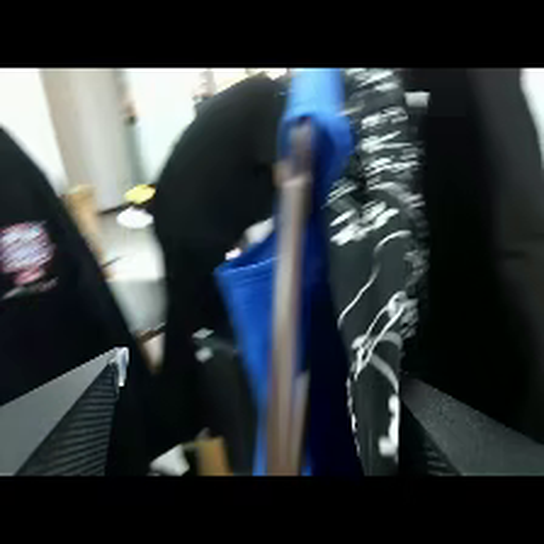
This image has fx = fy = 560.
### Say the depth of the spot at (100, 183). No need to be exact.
The depth is 4.9 meters.

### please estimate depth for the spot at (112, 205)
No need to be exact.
5.0 meters, roughly.

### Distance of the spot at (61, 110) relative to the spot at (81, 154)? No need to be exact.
Roughly 0.4 meters in a straight line.

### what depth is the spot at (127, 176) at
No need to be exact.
The spot at (127, 176) sits about 4.9 meters away.

